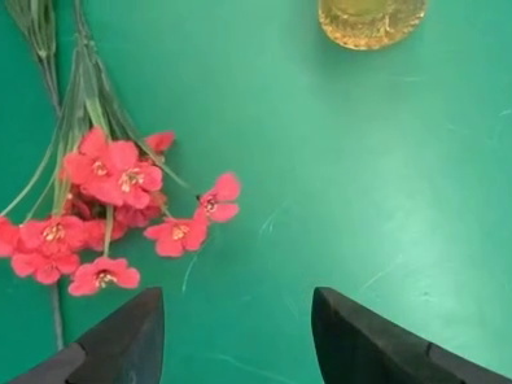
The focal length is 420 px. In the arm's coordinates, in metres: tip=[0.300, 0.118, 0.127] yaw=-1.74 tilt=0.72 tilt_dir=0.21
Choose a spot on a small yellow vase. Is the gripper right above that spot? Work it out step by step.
Small yellow vase: pixel (366, 25)
Where the gripper would land: (294, 338)
Gap right in the picture ≈ 0.054 m
Gap up in the picture ≈ 0.167 m
Picture right, in the arm's axes = (cos(yaw), sin(yaw)) = (cos(-1.74), sin(-1.74)) = (-0.168, -0.986)
Picture up, in the arm's axes = (-sin(yaw), cos(yaw)) = (0.986, -0.168)
Move = gap right * picture right + gap up * picture up = 0.054 * (-0.168, -0.986) + 0.167 * (0.986, -0.168) = (0.156, -0.081) m
New position = tip + move = (0.300, 0.118) + (0.156, -0.081) = (0.456, 0.037) m
Length of the move = sqrt(0.156^2 + (-0.081)^2) = 0.176 m
Lined up (within 0.02 m)? 0.176 >= 0.02, so no
